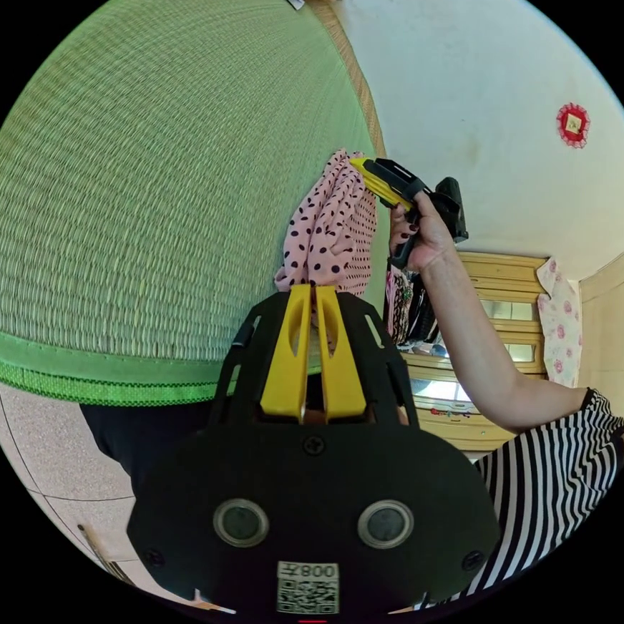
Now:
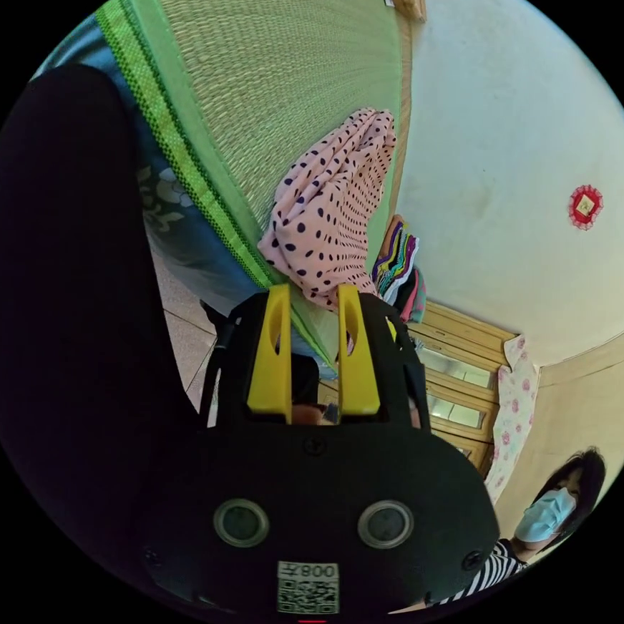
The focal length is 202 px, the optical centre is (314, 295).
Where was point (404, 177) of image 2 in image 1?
[387, 151]
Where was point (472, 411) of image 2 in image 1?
[524, 347]
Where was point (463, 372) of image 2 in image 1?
[509, 310]
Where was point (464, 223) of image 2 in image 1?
[462, 173]
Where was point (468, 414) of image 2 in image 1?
[521, 350]
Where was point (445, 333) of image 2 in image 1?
[478, 279]
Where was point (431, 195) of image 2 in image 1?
[420, 159]
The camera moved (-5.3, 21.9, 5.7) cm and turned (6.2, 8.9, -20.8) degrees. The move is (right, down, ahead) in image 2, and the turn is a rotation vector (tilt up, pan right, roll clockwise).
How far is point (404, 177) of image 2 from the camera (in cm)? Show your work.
In image 1: (387, 151)
Lens distortion: too large to triangulate
Depth by eye: about 129.1 cm
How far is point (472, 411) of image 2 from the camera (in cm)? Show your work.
In image 1: (524, 347)
Lens distortion: too large to triangulate
Depth by eye: about 172.4 cm
